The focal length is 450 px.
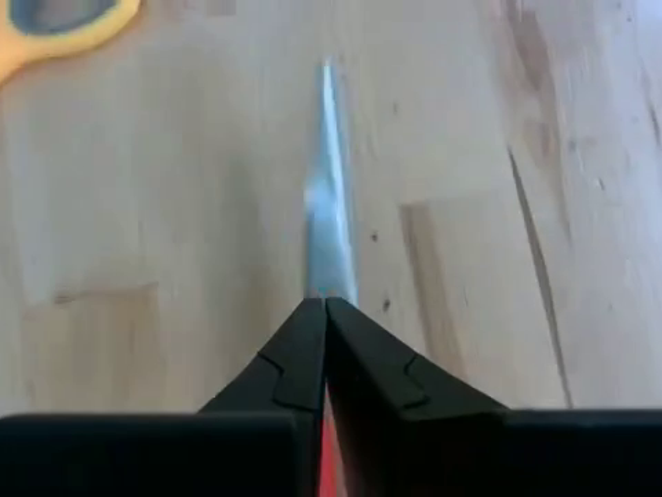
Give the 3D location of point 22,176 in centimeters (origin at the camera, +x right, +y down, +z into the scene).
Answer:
(-10.6, -2.5, 14.4)

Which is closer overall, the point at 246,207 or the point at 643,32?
the point at 246,207

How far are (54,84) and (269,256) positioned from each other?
97 millimetres

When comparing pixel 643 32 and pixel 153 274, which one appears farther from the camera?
pixel 643 32

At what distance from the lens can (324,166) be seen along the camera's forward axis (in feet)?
0.513

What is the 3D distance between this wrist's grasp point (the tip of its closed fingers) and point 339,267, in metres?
0.044

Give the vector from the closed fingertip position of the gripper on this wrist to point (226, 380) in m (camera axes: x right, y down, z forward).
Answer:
(-0.035, 0.026, 0.036)

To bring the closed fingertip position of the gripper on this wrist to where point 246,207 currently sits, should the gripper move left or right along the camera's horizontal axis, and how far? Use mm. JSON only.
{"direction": "left", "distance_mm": 30}

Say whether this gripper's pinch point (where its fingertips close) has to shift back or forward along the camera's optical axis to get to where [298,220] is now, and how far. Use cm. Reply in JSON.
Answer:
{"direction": "forward", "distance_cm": 4.4}

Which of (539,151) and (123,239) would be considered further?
(539,151)

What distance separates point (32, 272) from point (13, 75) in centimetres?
6.9

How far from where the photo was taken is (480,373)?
15.6 centimetres

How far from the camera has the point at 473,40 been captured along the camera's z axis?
0.168 metres

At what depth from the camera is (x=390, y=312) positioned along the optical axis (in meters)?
0.155

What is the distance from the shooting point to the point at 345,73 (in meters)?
0.161

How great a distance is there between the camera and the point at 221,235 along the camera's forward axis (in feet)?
0.494

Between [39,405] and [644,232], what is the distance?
0.216 m

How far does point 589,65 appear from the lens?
6.79 inches

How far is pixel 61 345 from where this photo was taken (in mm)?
141

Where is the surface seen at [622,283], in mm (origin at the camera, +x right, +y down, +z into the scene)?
(101, 12, 166)

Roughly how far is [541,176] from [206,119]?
12.0 centimetres

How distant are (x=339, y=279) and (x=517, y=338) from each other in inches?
2.54

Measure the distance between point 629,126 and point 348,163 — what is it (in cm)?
10.4

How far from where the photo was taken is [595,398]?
16.0cm

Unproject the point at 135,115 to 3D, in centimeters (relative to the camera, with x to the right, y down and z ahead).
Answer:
(-6.8, -4.7, 15.1)
